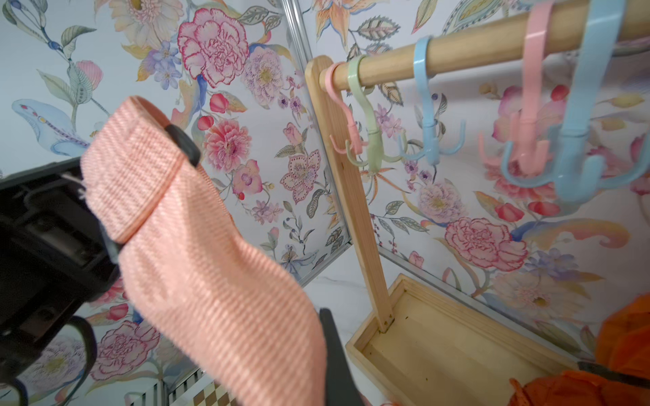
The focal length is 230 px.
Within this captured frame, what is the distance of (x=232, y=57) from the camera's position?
55.9cm

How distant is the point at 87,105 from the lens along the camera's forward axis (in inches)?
17.49

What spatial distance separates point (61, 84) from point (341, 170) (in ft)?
1.769

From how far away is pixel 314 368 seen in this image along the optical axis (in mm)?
65

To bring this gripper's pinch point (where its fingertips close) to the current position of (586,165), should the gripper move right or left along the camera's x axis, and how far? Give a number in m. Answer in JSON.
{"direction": "right", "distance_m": 0.200}

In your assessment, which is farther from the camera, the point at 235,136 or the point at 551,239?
the point at 235,136

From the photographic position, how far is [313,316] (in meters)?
0.078

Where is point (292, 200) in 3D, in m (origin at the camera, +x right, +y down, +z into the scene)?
(-0.081, 0.016, 0.745)

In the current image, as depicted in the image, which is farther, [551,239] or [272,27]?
[272,27]

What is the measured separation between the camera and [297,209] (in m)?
0.763

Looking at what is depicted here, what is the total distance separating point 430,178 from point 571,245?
0.822 ft

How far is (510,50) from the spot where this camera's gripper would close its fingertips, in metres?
0.217

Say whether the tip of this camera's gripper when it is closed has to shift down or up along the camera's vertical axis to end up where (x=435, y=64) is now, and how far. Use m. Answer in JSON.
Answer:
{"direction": "up", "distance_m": 0.156}

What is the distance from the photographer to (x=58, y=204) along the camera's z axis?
9.7 cm

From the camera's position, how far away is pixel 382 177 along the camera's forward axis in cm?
65.3

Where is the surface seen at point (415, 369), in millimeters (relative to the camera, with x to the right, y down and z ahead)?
(210, 348, 484)

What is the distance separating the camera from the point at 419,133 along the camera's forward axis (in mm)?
501

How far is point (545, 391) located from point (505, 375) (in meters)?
0.123

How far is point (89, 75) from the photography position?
43.7 cm

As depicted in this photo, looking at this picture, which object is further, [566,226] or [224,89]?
[224,89]

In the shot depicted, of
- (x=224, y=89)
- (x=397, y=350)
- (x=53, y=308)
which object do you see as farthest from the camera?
(x=224, y=89)

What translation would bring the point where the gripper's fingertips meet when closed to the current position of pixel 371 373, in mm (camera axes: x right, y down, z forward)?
(110, 292, 371)

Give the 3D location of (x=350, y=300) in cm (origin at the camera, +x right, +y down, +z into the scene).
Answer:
(9.9, 29.0, 66.7)

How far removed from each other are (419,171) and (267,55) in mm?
480

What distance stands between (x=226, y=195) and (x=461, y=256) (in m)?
0.627

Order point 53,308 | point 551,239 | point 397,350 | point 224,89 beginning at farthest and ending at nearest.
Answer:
1. point 224,89
2. point 397,350
3. point 551,239
4. point 53,308

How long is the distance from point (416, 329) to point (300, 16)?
31.41 inches
